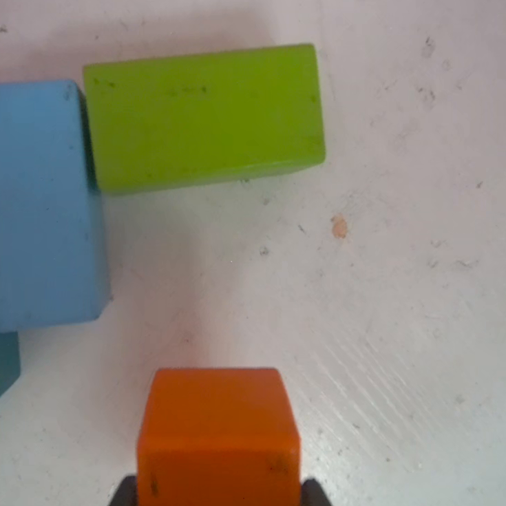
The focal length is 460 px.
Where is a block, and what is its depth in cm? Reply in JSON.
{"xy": [194, 119], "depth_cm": 11.7}
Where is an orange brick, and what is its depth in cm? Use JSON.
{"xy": [217, 440], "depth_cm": 7.7}
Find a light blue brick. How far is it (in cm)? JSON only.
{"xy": [38, 222], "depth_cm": 11.4}
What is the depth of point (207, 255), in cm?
14.6
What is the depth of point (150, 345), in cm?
14.6
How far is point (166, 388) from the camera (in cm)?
9.5
